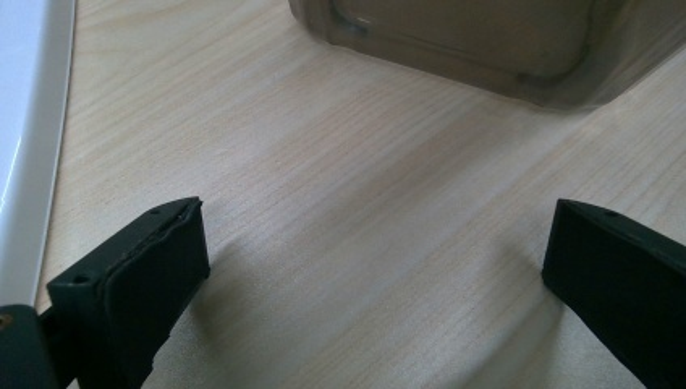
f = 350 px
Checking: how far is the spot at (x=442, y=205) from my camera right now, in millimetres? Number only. 106
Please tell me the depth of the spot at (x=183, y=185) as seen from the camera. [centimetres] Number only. 11
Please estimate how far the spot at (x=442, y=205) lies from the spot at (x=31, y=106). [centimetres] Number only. 14
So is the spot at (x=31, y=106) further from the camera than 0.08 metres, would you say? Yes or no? yes
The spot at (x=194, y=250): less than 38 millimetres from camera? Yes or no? no
